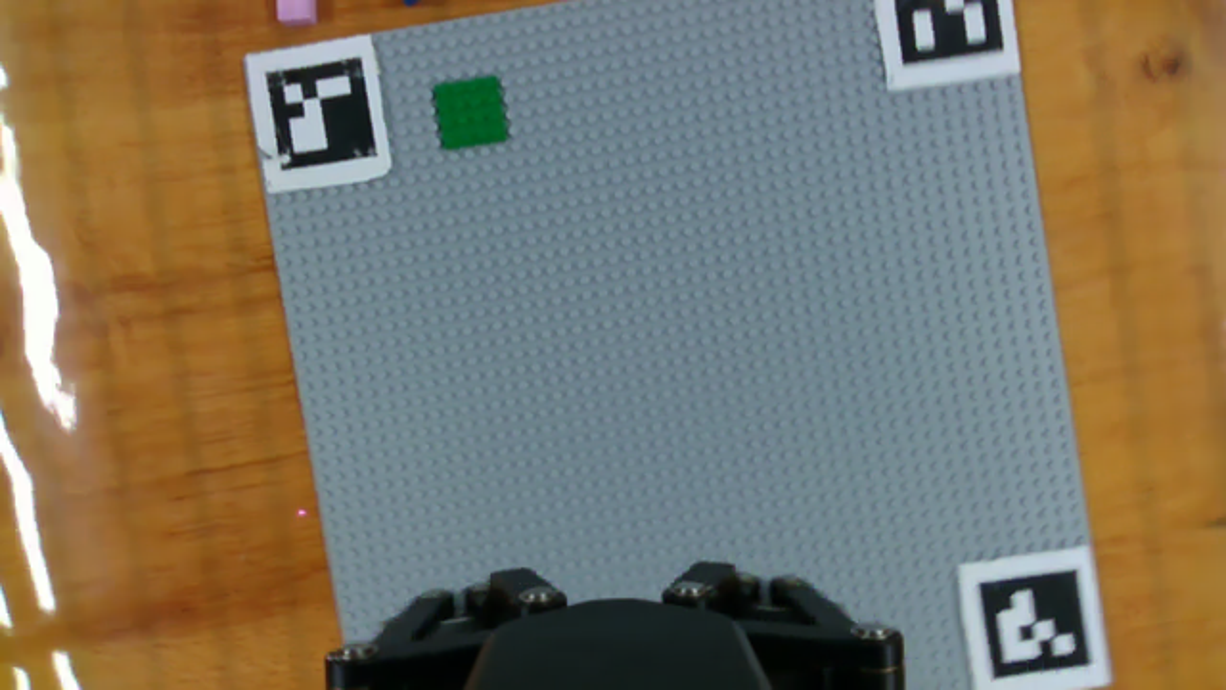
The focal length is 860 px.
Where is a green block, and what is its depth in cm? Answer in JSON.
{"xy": [470, 108], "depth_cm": 43.6}
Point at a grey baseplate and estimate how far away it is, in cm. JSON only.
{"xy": [675, 334], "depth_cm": 43.8}
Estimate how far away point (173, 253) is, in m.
0.449
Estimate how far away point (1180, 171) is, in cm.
42.2
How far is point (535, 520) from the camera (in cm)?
44.5
